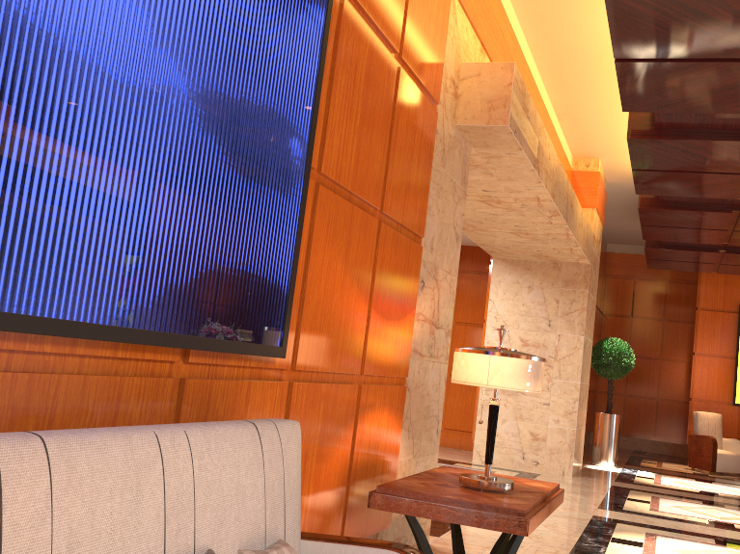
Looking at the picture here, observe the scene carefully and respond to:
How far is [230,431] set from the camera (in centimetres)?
241

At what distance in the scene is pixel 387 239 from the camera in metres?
4.30

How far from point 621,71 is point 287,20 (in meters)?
3.43

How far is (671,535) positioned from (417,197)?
4.32m

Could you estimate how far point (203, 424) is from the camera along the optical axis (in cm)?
232

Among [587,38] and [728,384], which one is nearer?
[587,38]

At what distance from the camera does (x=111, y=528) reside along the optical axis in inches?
72.7

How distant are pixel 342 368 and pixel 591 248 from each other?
7.94 meters

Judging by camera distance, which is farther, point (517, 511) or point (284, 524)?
point (517, 511)

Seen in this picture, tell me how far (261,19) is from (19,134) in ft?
3.81

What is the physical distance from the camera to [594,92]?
8.77 metres

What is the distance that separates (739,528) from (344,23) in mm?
6761

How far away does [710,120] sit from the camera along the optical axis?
6.77 m

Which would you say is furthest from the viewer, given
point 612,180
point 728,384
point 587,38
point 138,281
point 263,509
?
point 728,384

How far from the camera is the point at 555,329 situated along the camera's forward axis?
36.8 ft

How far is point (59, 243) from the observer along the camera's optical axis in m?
1.97

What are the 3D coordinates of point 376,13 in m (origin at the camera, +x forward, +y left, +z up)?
(3.90, -0.03, 1.21)

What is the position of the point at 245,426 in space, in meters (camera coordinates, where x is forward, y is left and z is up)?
(2.51, 0.36, -0.43)

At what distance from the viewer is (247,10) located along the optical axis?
2680 mm

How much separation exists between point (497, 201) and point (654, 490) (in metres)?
4.79

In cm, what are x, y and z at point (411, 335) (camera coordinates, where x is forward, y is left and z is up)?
(483, -23, -33)

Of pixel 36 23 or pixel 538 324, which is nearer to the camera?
pixel 36 23

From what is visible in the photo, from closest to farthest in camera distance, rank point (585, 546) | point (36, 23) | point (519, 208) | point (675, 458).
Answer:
1. point (36, 23)
2. point (585, 546)
3. point (519, 208)
4. point (675, 458)
